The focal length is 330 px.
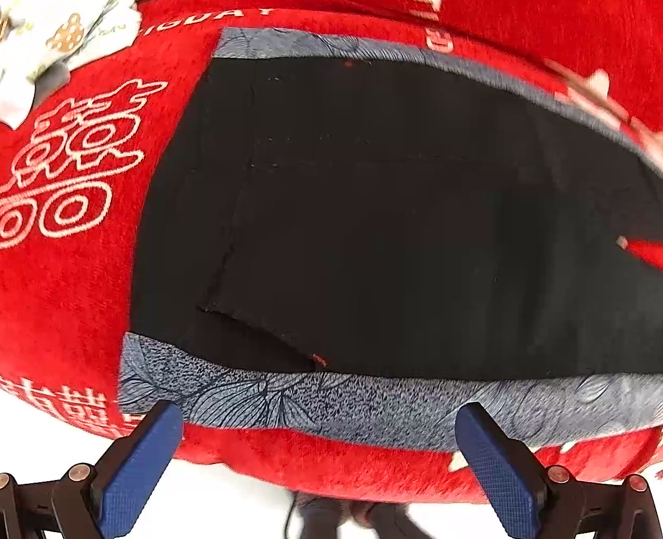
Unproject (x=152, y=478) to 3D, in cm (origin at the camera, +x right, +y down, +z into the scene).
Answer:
(-5.6, 6.4, 7.6)

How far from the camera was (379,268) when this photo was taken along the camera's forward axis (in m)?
0.195

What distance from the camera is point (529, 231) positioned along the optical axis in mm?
208

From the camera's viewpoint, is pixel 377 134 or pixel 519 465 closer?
pixel 519 465

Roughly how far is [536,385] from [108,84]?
1.511 feet

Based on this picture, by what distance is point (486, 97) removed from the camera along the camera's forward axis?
253 millimetres

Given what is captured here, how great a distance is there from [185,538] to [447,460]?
2.457 feet

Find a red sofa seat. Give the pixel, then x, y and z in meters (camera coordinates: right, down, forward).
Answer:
(48,275), at (-0.220, -0.003, 0.185)

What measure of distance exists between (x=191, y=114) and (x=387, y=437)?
28.0cm

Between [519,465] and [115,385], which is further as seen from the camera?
[115,385]

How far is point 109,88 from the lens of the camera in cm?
23.6

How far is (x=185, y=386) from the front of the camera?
16.8cm

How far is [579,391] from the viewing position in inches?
7.36

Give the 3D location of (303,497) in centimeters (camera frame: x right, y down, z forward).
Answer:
(-5.7, 48.8, 57.8)

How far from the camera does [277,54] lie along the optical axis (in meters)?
0.256

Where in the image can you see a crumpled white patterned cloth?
(22, 41)

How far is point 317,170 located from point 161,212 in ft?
0.365

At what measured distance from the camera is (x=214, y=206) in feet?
0.673
